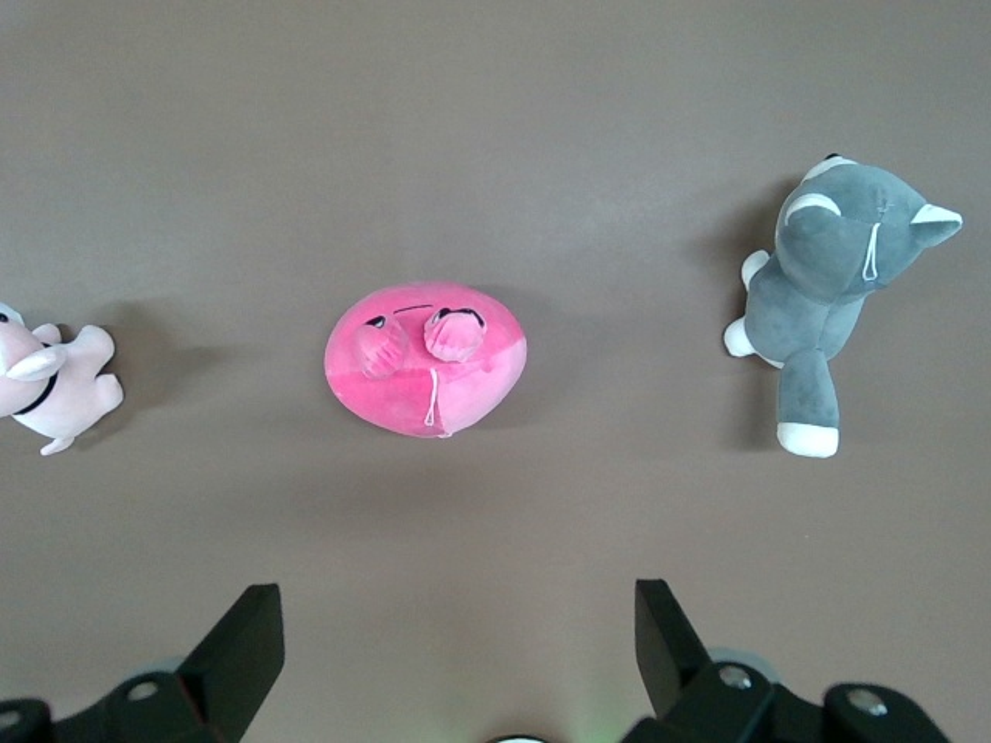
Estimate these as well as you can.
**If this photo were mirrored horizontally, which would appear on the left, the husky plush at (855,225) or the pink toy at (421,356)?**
the husky plush

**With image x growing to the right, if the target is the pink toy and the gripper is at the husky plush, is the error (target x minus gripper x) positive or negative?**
negative

